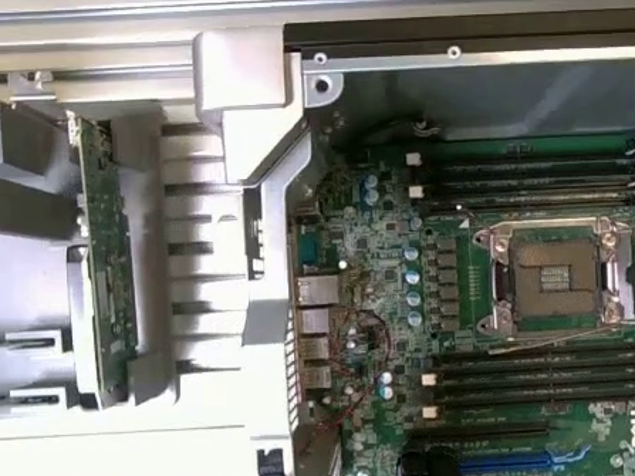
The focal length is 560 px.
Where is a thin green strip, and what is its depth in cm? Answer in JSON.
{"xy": [108, 272], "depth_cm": 31.5}
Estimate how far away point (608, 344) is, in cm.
35.9
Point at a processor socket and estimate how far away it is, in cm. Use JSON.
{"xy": [556, 276], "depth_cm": 35.8}
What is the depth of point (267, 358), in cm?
21.0
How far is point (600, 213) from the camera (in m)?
0.36
